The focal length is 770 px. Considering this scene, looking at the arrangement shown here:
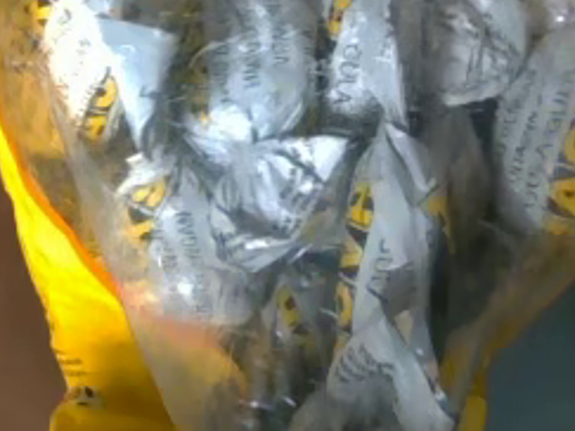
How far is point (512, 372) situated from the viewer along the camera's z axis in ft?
0.808

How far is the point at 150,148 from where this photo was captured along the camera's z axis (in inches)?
3.35

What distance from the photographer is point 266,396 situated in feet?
0.242

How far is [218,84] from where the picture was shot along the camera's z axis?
0.085 meters

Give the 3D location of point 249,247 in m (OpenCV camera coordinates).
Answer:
(-0.004, 0.003, 0.079)

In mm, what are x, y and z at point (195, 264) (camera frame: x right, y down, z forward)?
(-10, 5, 81)

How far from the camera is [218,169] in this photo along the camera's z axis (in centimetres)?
8.2

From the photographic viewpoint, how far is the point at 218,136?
0.083 meters

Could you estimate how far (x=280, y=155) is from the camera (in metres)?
0.080

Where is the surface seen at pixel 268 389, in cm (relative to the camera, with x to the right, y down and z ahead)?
(-0.2, 1.6, 7.4)

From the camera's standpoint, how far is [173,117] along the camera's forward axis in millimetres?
85

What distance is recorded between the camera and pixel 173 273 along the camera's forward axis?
3.21 inches
